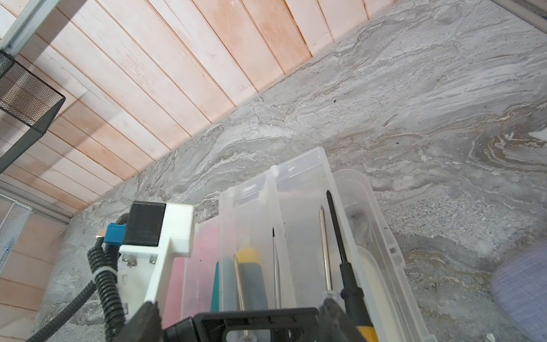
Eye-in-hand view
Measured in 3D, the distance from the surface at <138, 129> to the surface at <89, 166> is 21.5 cm.
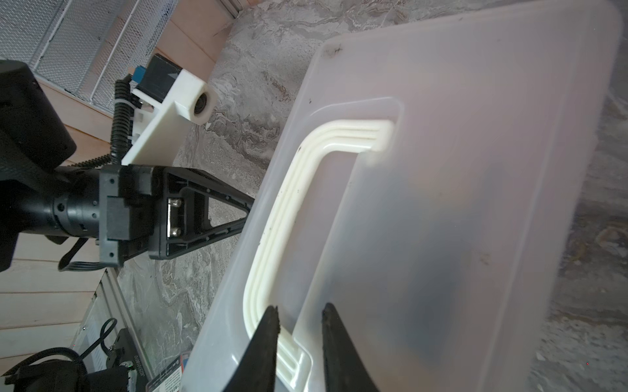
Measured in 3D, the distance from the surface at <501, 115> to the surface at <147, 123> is 22.1 cm.
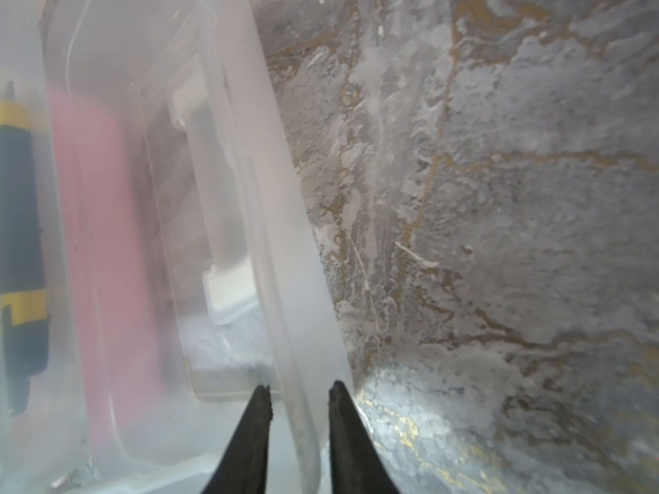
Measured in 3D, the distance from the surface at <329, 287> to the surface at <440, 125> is 7.8 cm.
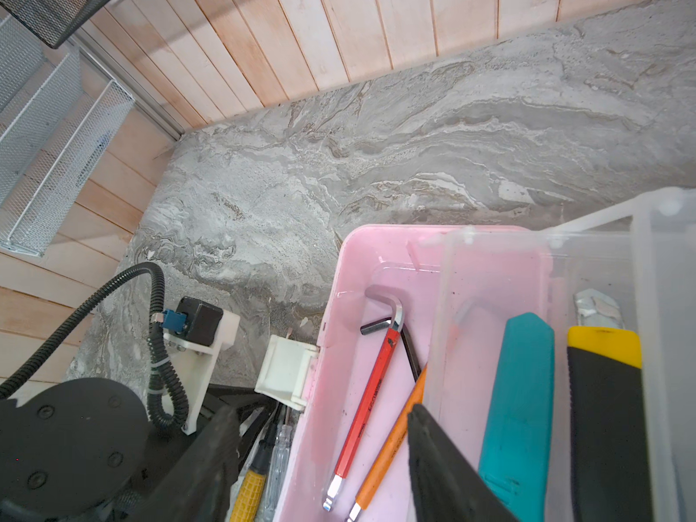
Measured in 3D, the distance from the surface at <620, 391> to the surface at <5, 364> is 82.1 cm.
